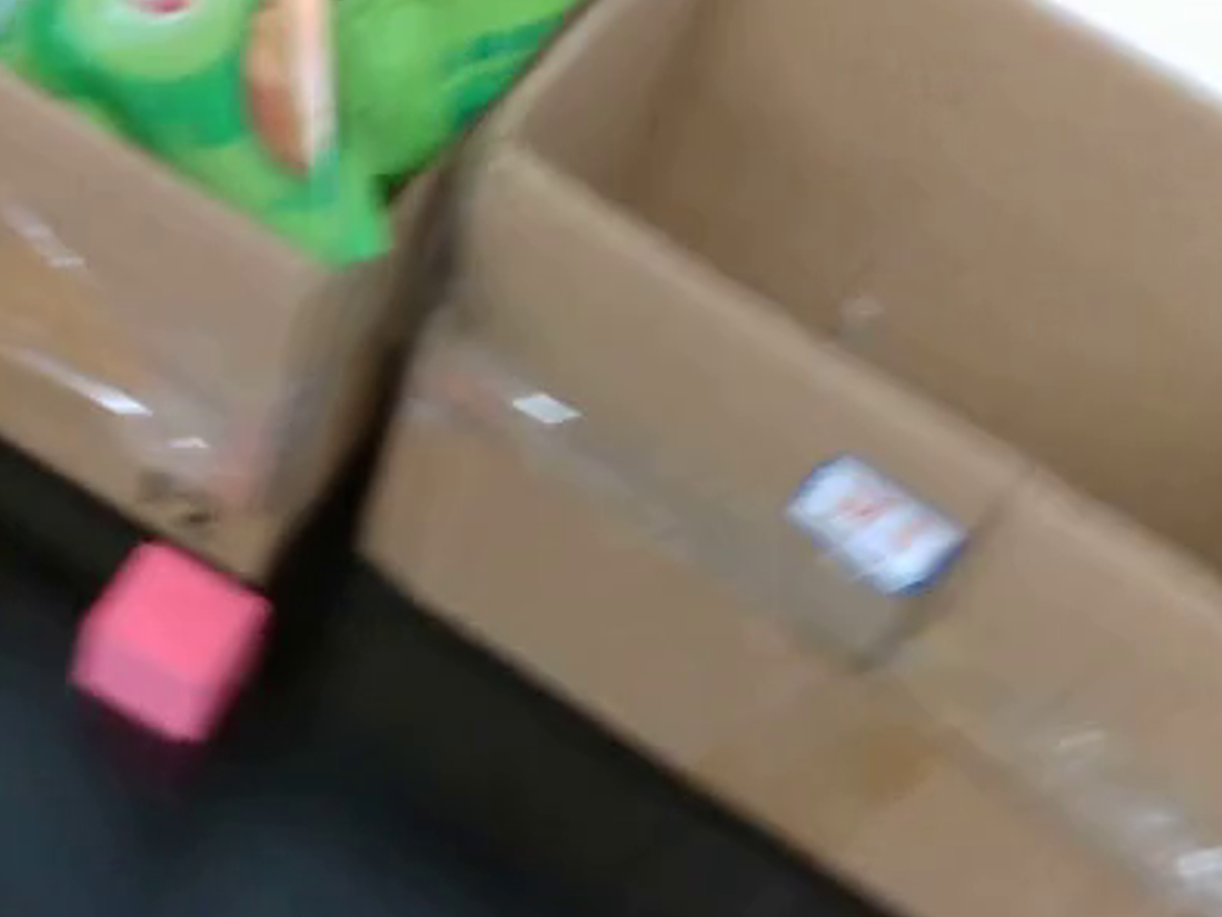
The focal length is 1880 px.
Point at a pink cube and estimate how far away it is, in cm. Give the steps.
Pixel: (172, 632)
Endpoints: (129, 712), (211, 569)
Size in the image = √((211 − 129)² + (712 − 569)²) = 165 px
Real size ≈ 4.9 cm
Depth = focal length × real size / size in the image = 1880 × 4.9 / 165 = 55.8 cm
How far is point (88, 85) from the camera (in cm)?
49.2
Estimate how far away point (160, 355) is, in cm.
55.7
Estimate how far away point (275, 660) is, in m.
0.581
